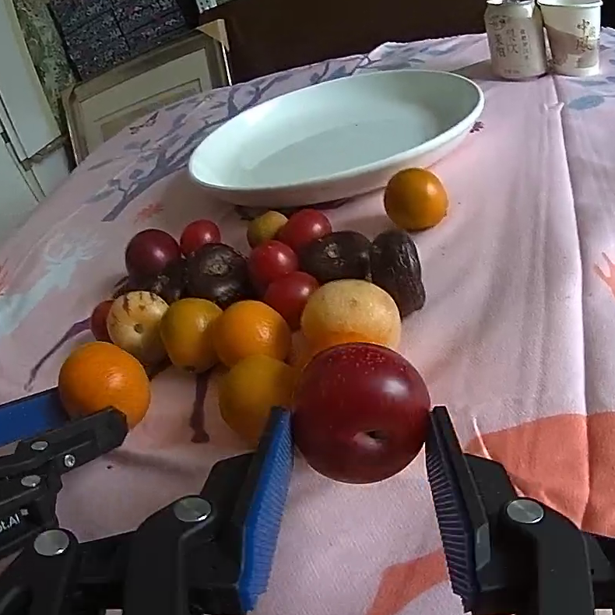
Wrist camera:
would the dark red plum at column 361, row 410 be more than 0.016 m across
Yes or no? Yes.
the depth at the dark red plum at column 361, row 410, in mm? That's 113 mm.
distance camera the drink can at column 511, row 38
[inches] Looks like 17.1 in.
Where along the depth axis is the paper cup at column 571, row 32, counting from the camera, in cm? Depth: 40.8 cm.
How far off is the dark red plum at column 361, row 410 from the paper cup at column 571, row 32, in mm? Best guess: 478 mm.
